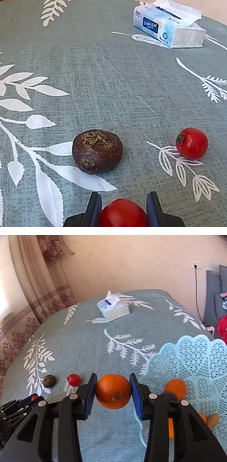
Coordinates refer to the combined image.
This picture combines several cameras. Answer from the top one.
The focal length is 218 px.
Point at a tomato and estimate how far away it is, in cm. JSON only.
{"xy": [123, 222], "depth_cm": 10.2}
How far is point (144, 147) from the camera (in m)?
0.195
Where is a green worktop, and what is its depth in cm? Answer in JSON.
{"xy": [90, 79], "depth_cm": 25.3}
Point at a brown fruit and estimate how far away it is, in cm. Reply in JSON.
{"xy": [97, 151], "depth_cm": 15.8}
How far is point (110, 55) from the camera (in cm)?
29.6
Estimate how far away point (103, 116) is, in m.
0.214
